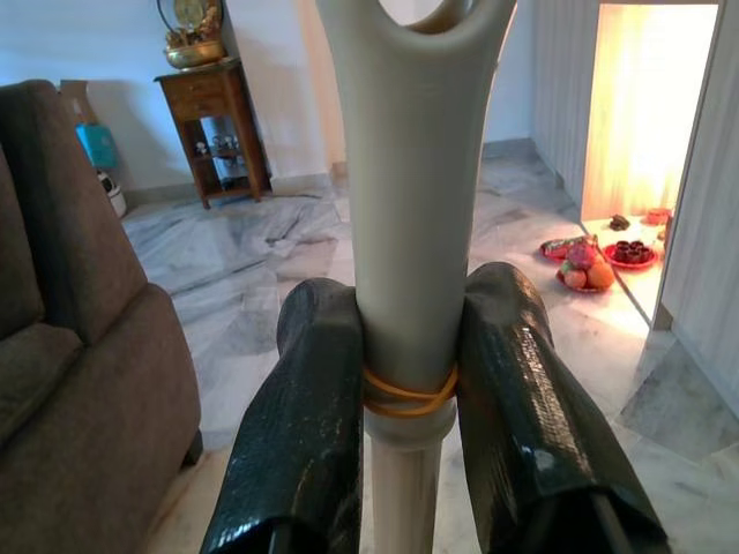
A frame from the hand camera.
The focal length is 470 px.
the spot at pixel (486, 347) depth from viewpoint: 7.5 cm.
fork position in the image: Not in frame.
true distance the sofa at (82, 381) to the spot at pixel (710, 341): 131.6 cm.
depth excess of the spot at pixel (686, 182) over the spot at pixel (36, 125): 34.1 cm.
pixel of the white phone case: Not in the image.
